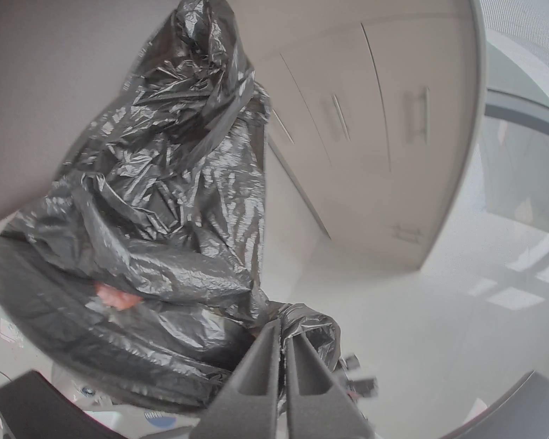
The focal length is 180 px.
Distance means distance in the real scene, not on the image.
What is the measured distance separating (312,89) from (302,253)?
108.0 cm

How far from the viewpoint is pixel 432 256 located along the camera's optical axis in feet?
2.99

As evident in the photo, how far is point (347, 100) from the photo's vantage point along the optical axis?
0.42 meters

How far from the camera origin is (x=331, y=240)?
1.39m

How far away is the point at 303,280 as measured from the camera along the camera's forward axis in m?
1.32

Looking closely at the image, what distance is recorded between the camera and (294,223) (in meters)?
1.16

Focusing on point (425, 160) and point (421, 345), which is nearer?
point (425, 160)

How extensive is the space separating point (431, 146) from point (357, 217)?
1.859 feet

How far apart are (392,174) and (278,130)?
44.0cm

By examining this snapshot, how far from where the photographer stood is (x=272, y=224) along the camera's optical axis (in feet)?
3.31

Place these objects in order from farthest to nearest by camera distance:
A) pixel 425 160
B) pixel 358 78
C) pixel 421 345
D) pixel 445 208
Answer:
1. pixel 421 345
2. pixel 445 208
3. pixel 425 160
4. pixel 358 78

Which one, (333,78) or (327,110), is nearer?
(333,78)

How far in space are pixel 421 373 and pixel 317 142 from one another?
128.2 centimetres

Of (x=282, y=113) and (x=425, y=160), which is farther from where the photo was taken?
(x=282, y=113)

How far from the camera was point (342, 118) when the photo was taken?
47.2cm

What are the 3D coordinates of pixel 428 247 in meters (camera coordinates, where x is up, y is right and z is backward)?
(-0.126, 0.764, -0.722)

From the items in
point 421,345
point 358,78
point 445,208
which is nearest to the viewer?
point 358,78

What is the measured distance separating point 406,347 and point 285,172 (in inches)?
48.18

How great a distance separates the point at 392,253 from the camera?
100.4 cm

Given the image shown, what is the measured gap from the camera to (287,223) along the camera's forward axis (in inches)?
43.72

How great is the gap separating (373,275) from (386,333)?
0.38 m

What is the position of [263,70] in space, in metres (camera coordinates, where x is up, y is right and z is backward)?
(0.441, -0.033, -0.451)

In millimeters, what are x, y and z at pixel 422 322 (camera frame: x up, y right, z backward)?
(-585, 859, -762)
